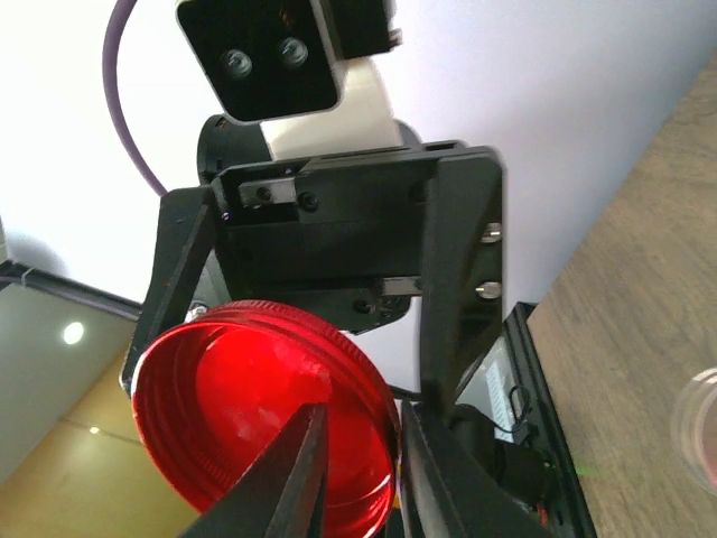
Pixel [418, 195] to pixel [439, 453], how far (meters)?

That's roughly 0.096 m.

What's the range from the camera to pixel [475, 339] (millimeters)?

Approximately 138 mm.

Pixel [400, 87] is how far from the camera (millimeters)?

Depth: 598 mm.

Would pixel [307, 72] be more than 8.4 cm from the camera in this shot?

Yes

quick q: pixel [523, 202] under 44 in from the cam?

Yes

